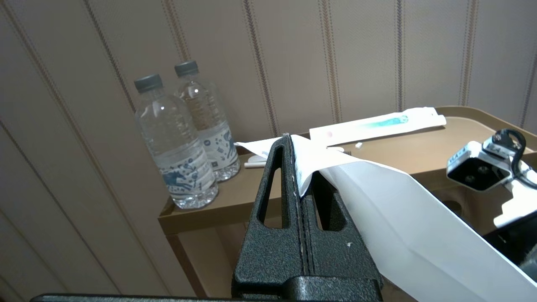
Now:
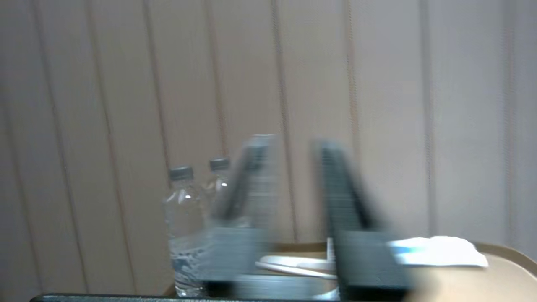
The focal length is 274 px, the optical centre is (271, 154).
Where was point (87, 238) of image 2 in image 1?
[52, 180]
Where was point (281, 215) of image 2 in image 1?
[257, 116]
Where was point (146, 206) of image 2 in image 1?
[110, 134]
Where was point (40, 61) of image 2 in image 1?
out of view
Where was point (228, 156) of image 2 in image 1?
[192, 60]
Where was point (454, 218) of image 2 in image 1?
[416, 91]
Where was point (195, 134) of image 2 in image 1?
[145, 41]
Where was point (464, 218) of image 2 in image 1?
[424, 89]
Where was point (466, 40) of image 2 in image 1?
out of view
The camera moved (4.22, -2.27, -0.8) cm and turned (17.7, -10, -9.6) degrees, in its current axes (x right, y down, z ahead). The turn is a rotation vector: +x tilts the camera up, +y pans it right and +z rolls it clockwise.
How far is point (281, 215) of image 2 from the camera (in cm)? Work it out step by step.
Match in image 1: (257, 116)
Lens distortion: small
With the camera's turn undone = (257, 116) rotated by (-17.7, 10, 9.6) degrees = (305, 203)
Shift in x = 305 − 281 = 24 px
Pixels from centre = 305 − 271 = 34 px
Depth = (focal length × move right − pixels from centre × move ahead) ÷ shift = (274 × 4.22 − 34 × (-0.8)) ÷ 24 = (1156.28 − (-27.2)) ÷ 24 = 1183.48 ÷ 24 = 49.3 cm
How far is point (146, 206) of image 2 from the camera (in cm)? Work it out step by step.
Match in image 1: (110, 134)
Lens distortion: small
With the camera's turn undone = (110, 134) rotated by (-17.7, 10, 9.6) degrees = (166, 197)
Shift in x = 166 − 146 = 20 px
Pixels from centre = 166 − 271 = -105 px
Depth = (focal length × move right − pixels from centre × move ahead) ÷ shift = (274 × 4.22 − (-105) × (-0.8)) ÷ 20 = (1156.28 − 84) ÷ 20 = 1072.28 ÷ 20 = 53.6 cm
